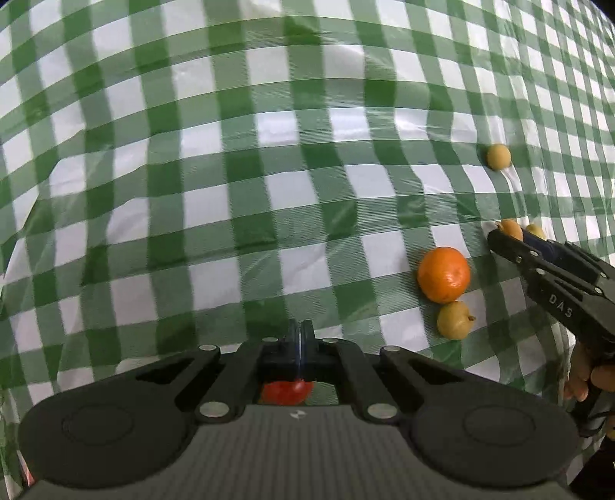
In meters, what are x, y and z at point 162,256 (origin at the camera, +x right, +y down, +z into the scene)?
(-0.094, 0.000, 0.180)

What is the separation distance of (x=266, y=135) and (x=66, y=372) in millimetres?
241

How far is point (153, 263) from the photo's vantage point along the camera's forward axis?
0.583ft

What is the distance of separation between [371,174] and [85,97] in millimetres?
256

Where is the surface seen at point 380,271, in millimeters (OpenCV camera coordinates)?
(57, 10, 196)

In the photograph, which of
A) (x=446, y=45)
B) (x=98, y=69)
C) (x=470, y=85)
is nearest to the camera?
(x=98, y=69)

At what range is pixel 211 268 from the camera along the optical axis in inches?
7.18

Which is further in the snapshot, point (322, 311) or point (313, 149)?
point (313, 149)

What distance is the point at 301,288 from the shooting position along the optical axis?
187 mm

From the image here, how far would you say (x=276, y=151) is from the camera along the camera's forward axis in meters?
0.211

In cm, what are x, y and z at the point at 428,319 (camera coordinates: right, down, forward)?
(9.3, 4.5, 18.8)

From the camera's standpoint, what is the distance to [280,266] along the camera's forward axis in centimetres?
18.9

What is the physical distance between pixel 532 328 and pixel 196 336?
28.1cm

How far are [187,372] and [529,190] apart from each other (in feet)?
1.136

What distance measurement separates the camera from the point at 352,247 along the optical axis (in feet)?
0.650

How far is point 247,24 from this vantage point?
0.542 feet

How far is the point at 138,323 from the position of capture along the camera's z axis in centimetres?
16.6

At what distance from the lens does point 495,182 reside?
0.765 ft

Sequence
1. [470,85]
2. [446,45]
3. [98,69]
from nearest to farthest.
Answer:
[98,69] < [446,45] < [470,85]

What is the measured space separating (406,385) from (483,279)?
18.2cm

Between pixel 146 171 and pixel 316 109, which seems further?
pixel 316 109

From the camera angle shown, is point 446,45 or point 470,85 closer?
point 446,45

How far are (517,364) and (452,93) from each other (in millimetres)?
258
